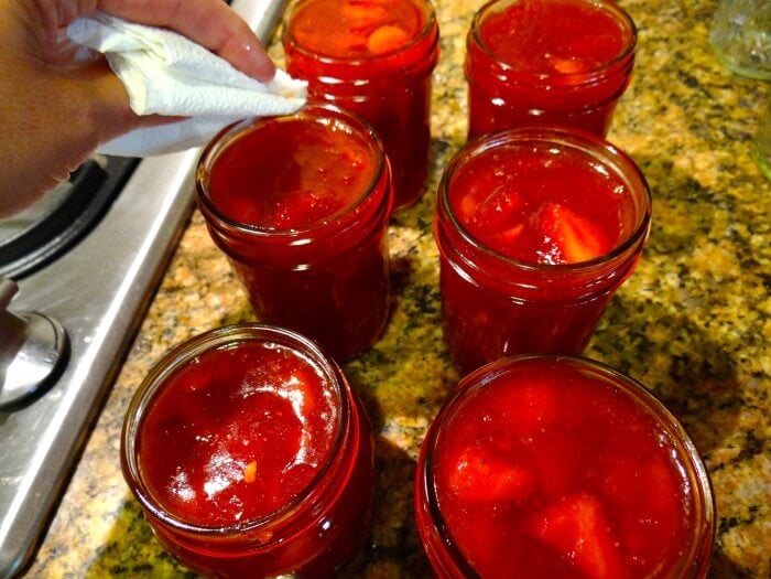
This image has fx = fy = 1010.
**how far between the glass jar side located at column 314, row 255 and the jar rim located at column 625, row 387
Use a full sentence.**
From the glass jar side located at column 314, row 255 to the jar rim located at column 625, row 387 it is 0.101 m.

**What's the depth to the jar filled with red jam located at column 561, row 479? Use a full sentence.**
The jar filled with red jam located at column 561, row 479 is at a depth of 0.263 m.

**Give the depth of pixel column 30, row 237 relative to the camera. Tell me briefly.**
The depth of pixel column 30, row 237 is 0.382 m.

